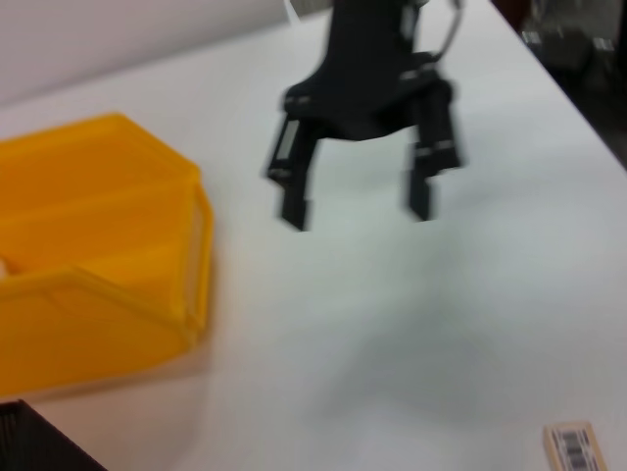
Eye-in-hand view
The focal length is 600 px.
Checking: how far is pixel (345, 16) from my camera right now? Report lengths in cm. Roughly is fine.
Approx. 29cm.
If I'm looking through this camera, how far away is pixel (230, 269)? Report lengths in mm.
Approx. 448mm.
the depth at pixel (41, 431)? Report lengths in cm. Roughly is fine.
Approx. 27cm.
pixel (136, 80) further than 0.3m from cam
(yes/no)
Yes.
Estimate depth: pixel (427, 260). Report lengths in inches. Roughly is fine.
Approx. 16in.
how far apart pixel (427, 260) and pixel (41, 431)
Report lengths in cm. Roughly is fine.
Approx. 25cm.
